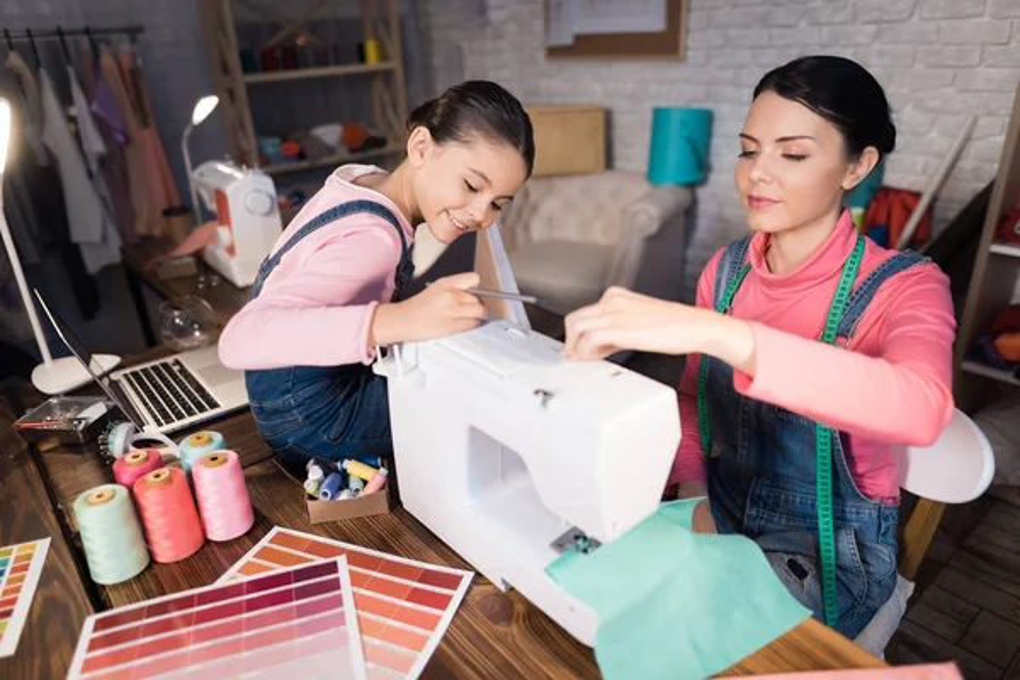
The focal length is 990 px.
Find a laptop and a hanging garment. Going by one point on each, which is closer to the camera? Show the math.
Laptop: at (164, 385), depth: about 178.1 cm
Hanging garment: at (96, 172), depth: about 325.6 cm
Comparison: 178.1 < 325.6
Closer: laptop
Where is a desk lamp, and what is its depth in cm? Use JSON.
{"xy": [191, 126], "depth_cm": 241.4}
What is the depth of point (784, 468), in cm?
153.7
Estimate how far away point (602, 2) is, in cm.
354.0
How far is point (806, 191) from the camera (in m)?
1.462
